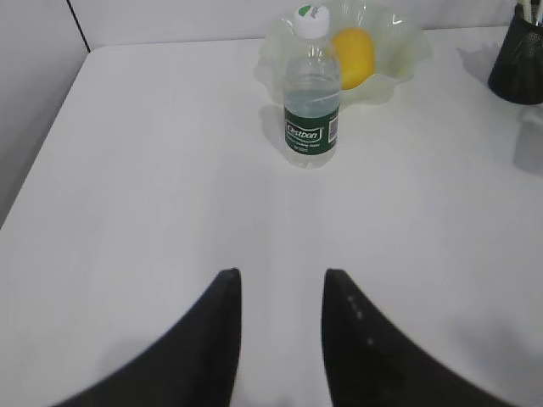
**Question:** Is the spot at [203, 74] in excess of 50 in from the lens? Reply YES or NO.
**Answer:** NO

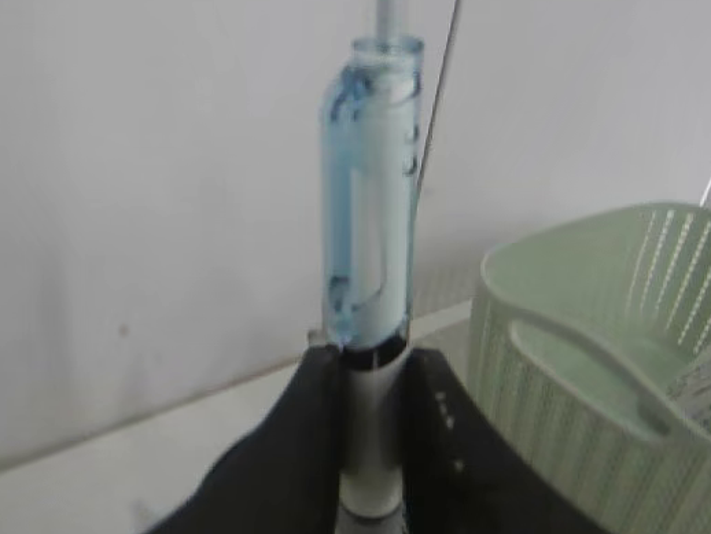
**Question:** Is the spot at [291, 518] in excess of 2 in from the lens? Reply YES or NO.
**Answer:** YES

